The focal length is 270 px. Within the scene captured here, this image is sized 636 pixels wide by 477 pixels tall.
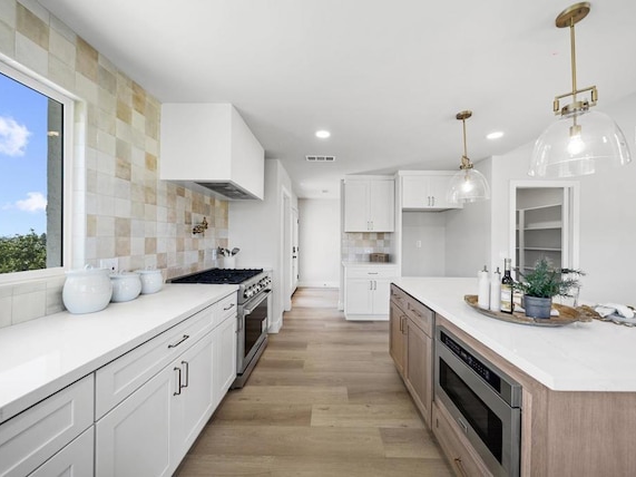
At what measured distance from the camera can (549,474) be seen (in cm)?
78

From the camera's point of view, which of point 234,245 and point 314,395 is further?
point 234,245

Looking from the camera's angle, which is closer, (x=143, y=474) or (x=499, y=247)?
(x=143, y=474)

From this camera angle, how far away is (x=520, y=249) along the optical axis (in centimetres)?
427

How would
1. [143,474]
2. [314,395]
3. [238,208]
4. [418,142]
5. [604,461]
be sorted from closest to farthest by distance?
[604,461], [143,474], [314,395], [418,142], [238,208]

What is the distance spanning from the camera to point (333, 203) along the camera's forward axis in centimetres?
704

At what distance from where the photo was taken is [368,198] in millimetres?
4570

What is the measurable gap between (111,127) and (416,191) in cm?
378

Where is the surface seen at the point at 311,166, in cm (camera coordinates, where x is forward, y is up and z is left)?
(416, 112, 9)

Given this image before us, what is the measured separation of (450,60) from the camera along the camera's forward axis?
1634mm

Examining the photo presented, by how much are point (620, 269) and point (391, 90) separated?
392 cm

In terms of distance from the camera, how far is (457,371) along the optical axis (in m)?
1.31

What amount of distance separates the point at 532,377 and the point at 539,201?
4.60 meters

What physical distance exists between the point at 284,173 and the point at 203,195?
1529 millimetres

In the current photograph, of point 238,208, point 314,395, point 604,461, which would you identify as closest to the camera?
point 604,461

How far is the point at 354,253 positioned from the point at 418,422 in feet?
10.7

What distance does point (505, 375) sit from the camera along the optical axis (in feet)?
3.15

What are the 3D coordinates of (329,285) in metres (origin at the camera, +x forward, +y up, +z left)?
(7.05, -1.25, -0.32)

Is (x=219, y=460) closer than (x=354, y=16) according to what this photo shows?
No

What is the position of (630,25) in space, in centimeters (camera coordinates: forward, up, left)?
(131, 112, -165)

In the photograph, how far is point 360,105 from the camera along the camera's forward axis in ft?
7.31

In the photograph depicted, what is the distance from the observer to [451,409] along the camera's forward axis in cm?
139

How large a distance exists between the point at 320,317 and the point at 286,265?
1032 millimetres
